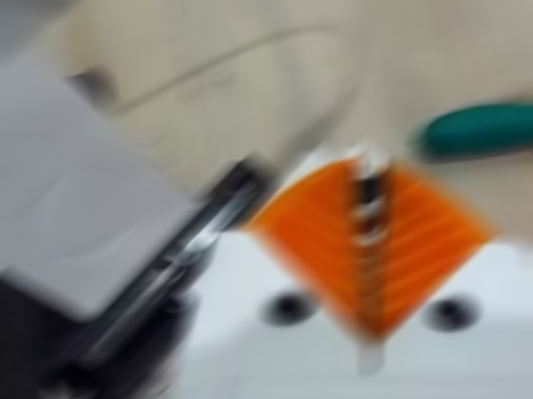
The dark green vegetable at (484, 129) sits 0.374 m from the camera.
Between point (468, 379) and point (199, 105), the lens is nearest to point (468, 379).
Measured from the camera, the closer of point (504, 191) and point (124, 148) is point (124, 148).
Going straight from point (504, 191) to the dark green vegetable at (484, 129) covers 0.050 m.
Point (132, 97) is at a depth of 0.468 m.
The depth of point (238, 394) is 0.100 m.
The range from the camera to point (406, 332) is 0.112 m.
